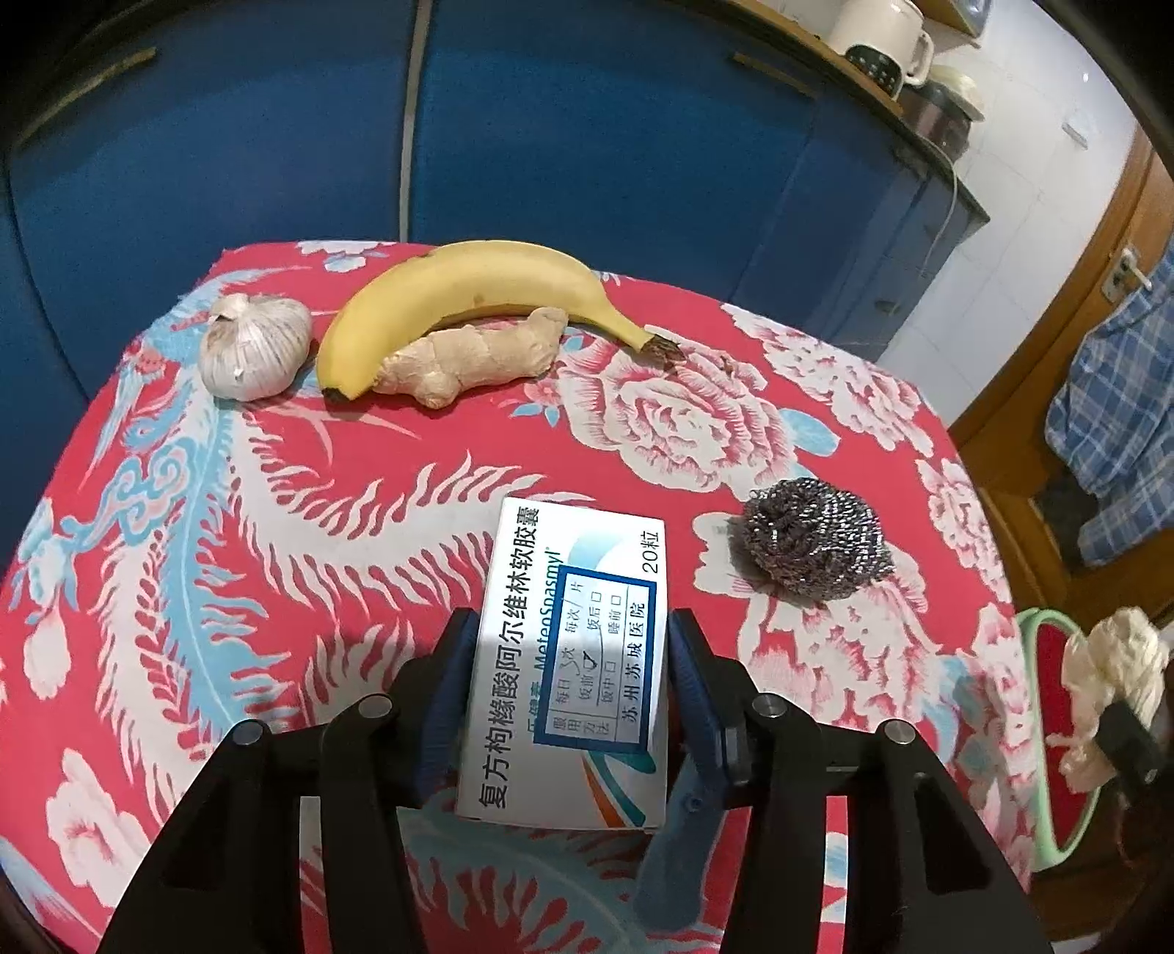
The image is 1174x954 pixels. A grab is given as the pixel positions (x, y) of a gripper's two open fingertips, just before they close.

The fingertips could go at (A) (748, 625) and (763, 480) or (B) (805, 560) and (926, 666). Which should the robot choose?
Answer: A

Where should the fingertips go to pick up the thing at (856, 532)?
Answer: [[735, 484], [873, 609]]

